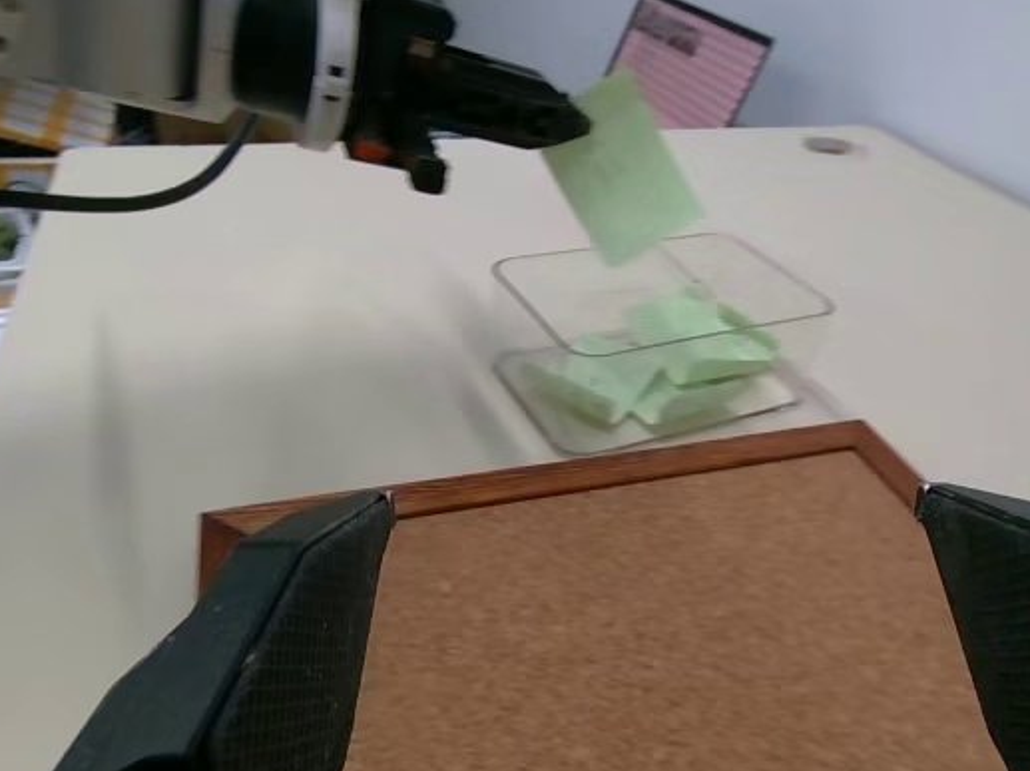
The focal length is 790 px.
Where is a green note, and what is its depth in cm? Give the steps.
Location: (618, 174)
Edges: (580, 98), (654, 244)
Size in the image = √((654 - 580)² + (244 - 98)²) = 164 px
True size ≈ 7.0 cm
Depth = focal length × true size / size in the image = 790 × 7.0 / 164 = 33.7 cm
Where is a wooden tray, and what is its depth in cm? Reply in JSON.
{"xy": [666, 690], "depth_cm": 24.6}
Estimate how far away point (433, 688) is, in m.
0.238
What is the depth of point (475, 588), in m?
0.271
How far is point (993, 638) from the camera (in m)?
0.084
